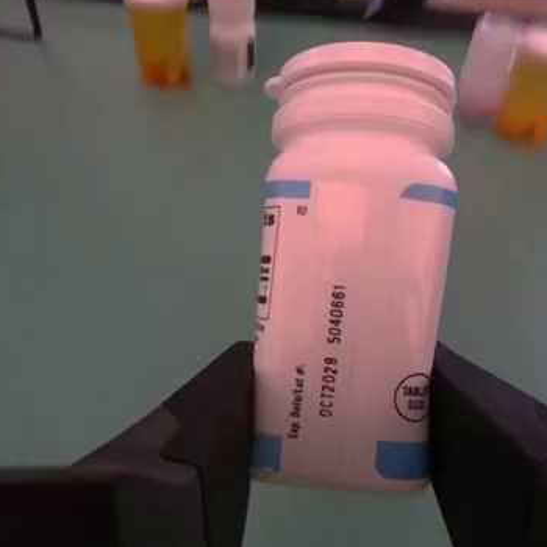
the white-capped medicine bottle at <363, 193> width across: 3 cm
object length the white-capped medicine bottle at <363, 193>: 8 cm
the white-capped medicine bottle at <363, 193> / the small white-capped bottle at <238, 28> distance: 33 cm
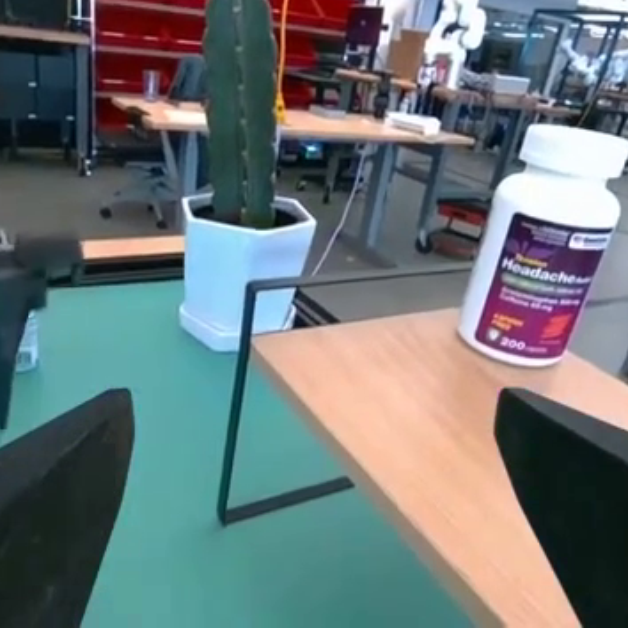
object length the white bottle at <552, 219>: 13 cm
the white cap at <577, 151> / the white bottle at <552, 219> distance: 3 cm
